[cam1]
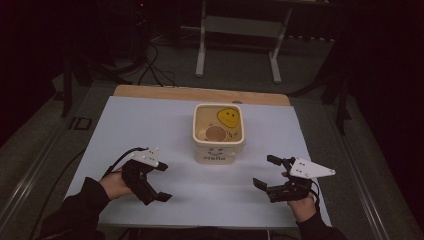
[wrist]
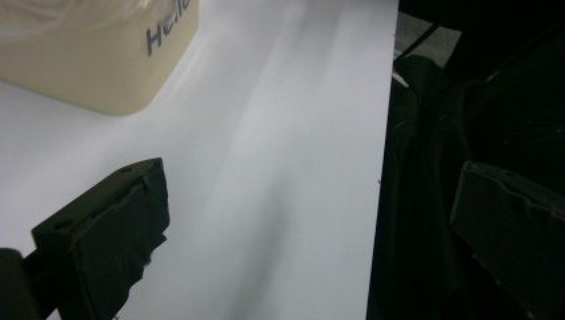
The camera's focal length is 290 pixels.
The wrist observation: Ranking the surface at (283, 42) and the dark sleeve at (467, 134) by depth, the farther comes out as the surface at (283, 42).
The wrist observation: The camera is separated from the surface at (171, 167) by 21.1 centimetres.
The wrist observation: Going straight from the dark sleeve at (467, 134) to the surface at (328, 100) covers 11.8 centimetres.
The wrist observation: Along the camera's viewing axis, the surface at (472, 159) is 21.9 centimetres out.
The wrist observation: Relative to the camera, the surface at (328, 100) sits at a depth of 27.0 centimetres.
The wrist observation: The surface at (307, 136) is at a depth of 24.7 centimetres.
